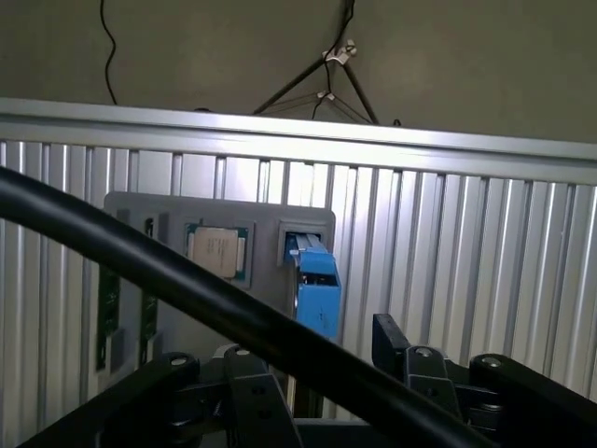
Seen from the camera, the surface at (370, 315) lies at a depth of 33.8 cm.
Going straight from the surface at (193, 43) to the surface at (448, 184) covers 104.4 cm.
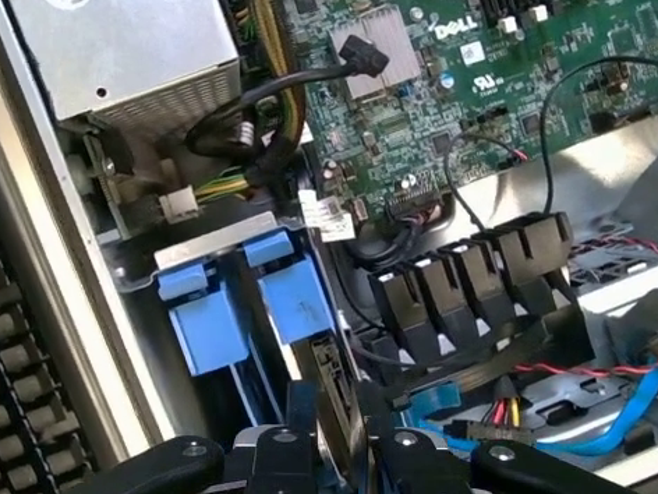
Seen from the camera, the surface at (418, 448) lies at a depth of 10.7 cm.
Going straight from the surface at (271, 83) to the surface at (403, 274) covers 11.2 cm.
